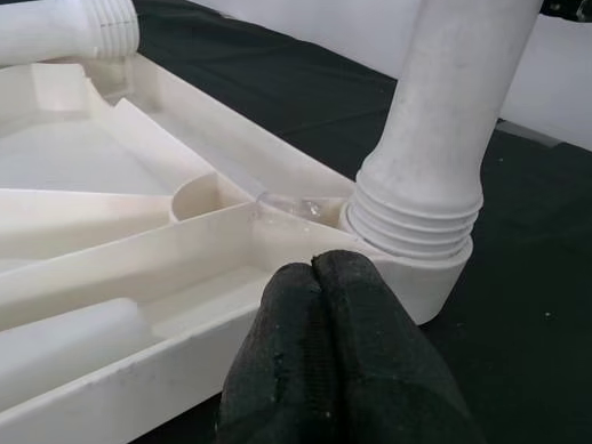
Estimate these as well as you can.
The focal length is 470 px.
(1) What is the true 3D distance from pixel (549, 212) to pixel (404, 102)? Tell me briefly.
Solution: About 21.7 cm.
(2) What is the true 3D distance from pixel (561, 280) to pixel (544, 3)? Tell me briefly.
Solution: About 16.9 cm.
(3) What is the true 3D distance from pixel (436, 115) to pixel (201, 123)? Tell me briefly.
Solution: About 21.0 cm.
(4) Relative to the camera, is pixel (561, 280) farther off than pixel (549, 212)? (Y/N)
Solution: N
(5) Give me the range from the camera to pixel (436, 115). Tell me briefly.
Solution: 16.8 cm or so.
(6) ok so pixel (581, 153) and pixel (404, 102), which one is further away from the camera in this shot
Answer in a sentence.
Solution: Pixel (581, 153) is farther.
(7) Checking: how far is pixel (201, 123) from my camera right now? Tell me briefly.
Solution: 33.9 cm, roughly.
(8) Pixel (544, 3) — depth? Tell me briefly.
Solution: Around 15.2 cm.
